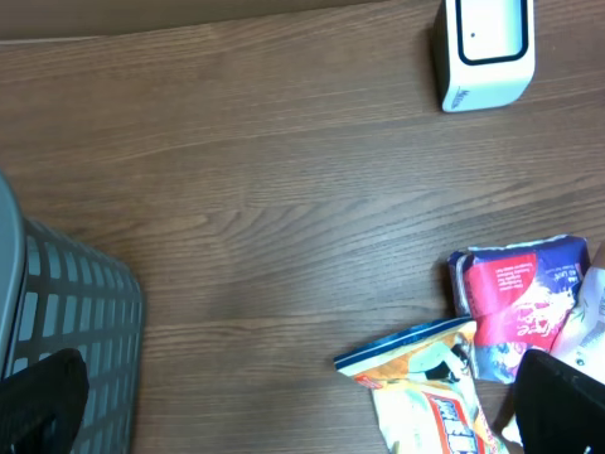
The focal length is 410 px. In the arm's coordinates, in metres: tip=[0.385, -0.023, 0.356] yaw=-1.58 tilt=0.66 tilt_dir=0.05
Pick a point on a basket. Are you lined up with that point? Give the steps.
Basket: pixel (6, 294)
Where the gripper would land, going straight down: (306, 326)
Gap right in the picture ~ -0.142 m
Gap up in the picture ~ 0.020 m
Picture right, in the arm's axes = (cos(yaw), sin(yaw)) = (cos(-1.58), sin(-1.58)) = (-0.009, -1.000)
Picture up, in the arm's axes = (-sin(yaw), cos(yaw)) = (1.000, -0.009)
Move = gap right * picture right + gap up * picture up = -0.142 * (-0.009, -1.000) + 0.020 * (1.000, -0.009) = (0.021, 0.142) m
Goal = tip + move = (0.385, -0.023) + (0.021, 0.142) = (0.406, 0.119) m
Distance to move = sqrt(0.021**2 + 0.142**2) = 0.144 m
Lined up (within 0.02 m)? 0.144 >= 0.02, so no
